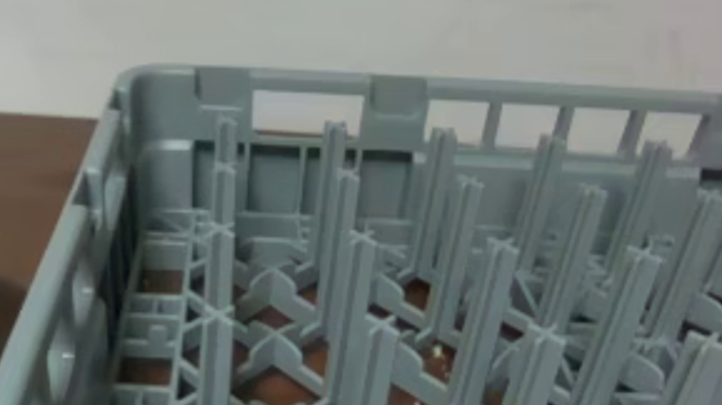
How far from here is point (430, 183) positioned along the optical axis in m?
0.444

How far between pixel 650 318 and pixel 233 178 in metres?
0.222

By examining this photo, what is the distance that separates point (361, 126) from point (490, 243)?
0.459ft

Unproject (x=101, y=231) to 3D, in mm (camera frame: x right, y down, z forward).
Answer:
(-104, 11, 313)

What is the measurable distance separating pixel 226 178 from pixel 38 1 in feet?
0.810

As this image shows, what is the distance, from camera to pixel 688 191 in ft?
1.521

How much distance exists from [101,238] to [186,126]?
5.08 inches

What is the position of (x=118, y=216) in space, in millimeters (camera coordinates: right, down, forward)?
(-109, 6, 353)

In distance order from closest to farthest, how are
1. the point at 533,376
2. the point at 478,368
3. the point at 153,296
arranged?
the point at 533,376 < the point at 478,368 < the point at 153,296

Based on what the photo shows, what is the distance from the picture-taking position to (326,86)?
441 mm

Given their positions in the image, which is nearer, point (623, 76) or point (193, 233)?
point (193, 233)

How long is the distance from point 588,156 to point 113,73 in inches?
13.00

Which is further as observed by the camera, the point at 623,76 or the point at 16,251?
the point at 623,76

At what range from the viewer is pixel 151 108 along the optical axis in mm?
418

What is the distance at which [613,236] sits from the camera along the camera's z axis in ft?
1.540

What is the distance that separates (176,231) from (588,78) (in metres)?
0.327

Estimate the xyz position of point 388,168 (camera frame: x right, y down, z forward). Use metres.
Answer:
(0.013, -0.018, 0.452)

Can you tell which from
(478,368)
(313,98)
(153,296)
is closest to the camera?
(478,368)

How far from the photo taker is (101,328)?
30.4cm

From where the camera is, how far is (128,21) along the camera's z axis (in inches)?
22.18

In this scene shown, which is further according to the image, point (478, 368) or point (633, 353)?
point (633, 353)

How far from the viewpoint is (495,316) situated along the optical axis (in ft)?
1.113

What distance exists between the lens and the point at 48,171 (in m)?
0.516
